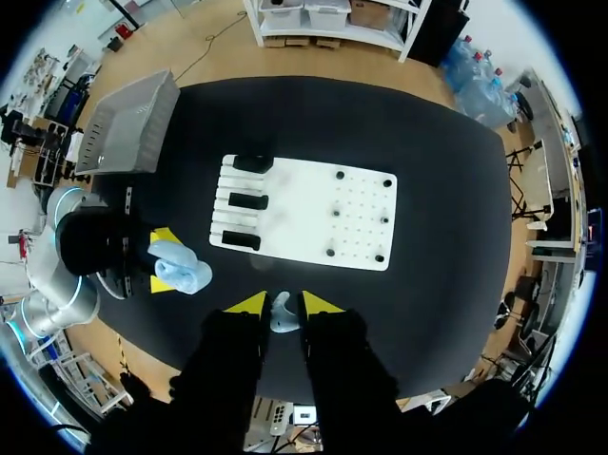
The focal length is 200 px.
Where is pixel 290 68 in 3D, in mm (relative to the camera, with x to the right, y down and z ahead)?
(-75, -1116, 1088)

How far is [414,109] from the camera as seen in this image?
12.16 inches

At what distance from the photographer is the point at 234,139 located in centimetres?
32.0

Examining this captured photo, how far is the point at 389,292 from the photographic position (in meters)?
0.310

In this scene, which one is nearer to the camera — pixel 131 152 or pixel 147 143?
pixel 131 152

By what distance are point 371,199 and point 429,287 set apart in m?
0.198

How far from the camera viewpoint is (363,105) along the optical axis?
31.3 centimetres

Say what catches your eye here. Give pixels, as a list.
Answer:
- earbud [281,316]

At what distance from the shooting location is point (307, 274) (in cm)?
31.4

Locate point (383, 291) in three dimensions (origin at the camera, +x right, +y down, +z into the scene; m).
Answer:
(0.136, 0.108, 0.310)

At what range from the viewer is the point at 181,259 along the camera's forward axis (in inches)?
5.02

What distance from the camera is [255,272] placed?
0.317m

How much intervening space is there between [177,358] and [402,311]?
48.9 centimetres

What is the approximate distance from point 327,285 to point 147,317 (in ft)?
1.336

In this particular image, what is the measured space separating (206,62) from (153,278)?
1.861 metres

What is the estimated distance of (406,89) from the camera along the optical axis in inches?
41.07

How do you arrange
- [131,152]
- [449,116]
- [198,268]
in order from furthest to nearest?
[449,116], [131,152], [198,268]

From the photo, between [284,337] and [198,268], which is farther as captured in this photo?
[284,337]
